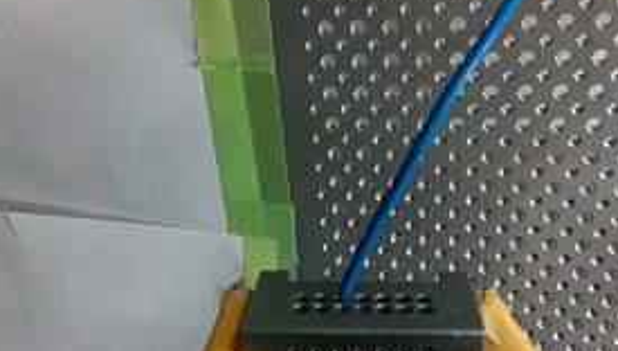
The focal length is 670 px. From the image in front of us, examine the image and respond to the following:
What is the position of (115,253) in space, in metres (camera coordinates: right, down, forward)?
(-0.149, 0.060, 0.530)

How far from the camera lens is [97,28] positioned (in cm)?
46.3

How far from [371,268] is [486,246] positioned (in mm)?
81

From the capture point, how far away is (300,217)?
0.471m

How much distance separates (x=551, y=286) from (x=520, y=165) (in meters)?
0.089

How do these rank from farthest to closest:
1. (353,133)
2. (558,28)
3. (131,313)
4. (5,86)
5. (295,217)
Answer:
(131,313) > (5,86) > (295,217) > (353,133) > (558,28)

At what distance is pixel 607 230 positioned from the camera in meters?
0.417

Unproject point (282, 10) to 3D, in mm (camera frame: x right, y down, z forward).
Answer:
(-16, -100, 422)

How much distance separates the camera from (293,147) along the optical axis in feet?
1.487

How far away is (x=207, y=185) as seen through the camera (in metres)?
0.482

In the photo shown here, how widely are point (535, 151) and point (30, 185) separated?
0.375 meters

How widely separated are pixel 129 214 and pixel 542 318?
1.011ft

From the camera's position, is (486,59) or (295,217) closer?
(486,59)

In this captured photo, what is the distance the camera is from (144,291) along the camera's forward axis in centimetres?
54.1

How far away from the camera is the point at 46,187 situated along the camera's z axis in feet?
1.743

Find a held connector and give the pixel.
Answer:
(362,313)

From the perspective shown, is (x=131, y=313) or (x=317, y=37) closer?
(x=317, y=37)

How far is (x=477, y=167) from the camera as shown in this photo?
42.8 centimetres
